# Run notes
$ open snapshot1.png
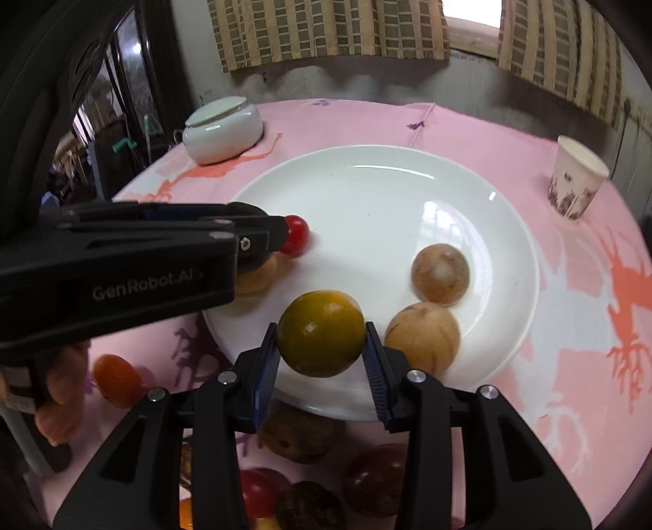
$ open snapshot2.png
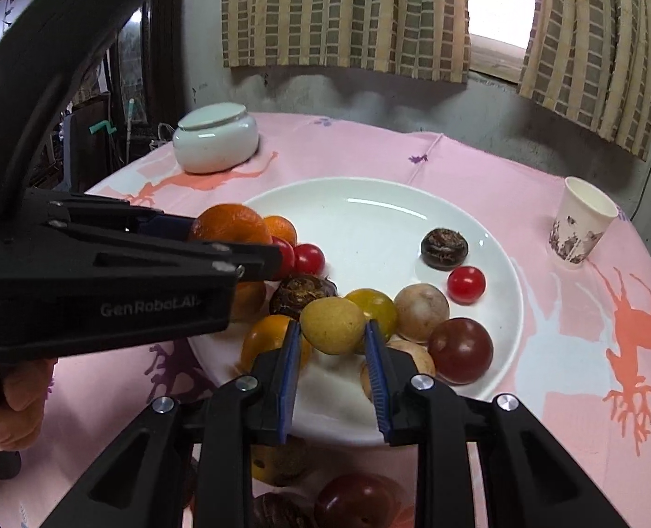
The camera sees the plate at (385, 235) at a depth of 0.265 metres.
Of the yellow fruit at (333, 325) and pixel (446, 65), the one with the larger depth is pixel (446, 65).
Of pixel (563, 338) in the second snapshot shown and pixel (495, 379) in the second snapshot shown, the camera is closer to pixel (495, 379) in the second snapshot shown.
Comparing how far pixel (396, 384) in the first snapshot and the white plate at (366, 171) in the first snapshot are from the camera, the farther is the white plate at (366, 171) in the first snapshot.
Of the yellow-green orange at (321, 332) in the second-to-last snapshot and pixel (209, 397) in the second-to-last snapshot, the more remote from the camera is the yellow-green orange at (321, 332) in the second-to-last snapshot.
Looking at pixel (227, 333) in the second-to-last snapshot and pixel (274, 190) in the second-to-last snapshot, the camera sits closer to pixel (227, 333) in the second-to-last snapshot.
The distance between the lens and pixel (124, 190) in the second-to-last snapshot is 0.352 metres.
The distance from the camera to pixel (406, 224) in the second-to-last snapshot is 0.205 metres.
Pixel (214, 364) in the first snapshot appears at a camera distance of 0.151 metres.
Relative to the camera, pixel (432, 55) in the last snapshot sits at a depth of 0.581 metres.
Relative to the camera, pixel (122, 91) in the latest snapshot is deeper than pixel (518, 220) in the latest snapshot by 0.800 metres.
